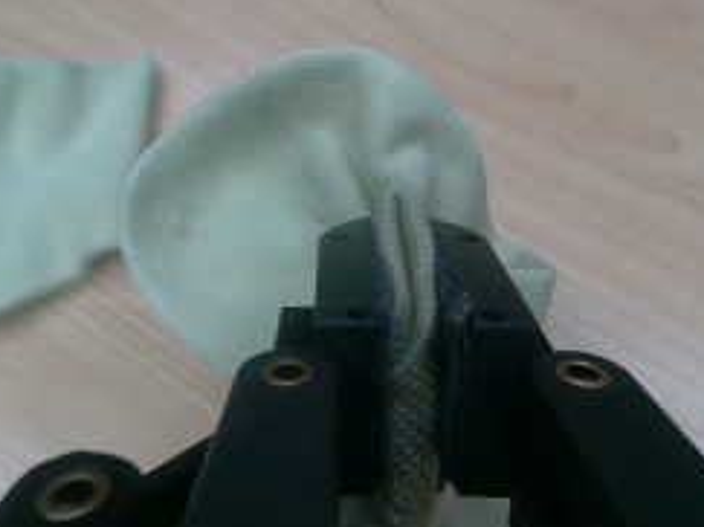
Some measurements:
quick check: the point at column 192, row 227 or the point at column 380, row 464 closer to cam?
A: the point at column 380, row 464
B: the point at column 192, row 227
A
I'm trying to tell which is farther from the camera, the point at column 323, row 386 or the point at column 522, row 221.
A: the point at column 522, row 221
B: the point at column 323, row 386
A
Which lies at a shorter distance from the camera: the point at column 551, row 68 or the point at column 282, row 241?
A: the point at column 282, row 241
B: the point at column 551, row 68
A
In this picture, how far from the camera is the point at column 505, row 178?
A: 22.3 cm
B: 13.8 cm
A
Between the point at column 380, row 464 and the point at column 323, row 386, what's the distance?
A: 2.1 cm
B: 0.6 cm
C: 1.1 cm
A
